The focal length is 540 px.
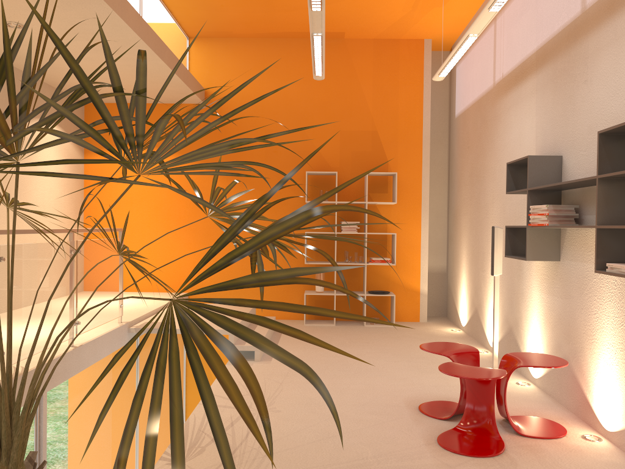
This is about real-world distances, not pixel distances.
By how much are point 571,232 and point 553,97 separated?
1.10 meters

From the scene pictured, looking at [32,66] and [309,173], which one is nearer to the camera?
[32,66]

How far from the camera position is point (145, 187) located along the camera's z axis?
24.5 ft

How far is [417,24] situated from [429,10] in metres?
0.43

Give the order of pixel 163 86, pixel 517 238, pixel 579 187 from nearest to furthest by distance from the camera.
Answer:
pixel 163 86 < pixel 579 187 < pixel 517 238

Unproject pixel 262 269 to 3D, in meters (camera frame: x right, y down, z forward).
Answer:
(-0.23, 0.16, 2.50)

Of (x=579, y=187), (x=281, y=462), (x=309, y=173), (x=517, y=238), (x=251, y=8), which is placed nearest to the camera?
(x=281, y=462)

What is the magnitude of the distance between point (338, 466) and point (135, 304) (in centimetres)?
409

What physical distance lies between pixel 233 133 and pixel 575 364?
17.1 ft

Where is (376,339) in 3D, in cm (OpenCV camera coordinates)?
(74, 121, 624)

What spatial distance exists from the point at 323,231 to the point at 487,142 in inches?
99.0

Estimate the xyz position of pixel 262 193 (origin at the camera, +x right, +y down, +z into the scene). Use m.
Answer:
(-0.69, -0.56, 7.42)

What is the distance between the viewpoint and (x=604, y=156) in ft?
9.87

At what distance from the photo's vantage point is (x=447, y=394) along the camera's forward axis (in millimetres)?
4205

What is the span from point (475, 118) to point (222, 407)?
4461 millimetres

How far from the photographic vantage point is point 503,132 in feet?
17.6

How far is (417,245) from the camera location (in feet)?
24.2

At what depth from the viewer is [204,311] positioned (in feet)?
4.24

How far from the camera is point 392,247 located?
7.29 meters

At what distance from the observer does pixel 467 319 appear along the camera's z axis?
6.61 m

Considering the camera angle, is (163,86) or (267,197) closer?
(267,197)

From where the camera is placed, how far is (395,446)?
321 centimetres

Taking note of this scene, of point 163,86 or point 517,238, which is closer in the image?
point 163,86
